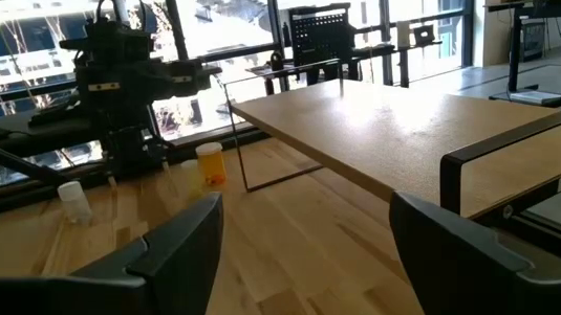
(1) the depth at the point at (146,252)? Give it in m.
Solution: 0.067
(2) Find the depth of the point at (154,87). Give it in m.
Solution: 0.530
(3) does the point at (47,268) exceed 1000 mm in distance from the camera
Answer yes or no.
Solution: no
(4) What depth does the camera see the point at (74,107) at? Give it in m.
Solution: 1.137
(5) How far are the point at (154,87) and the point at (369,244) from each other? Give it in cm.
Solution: 39.1
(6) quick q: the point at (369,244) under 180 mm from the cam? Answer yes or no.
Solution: no
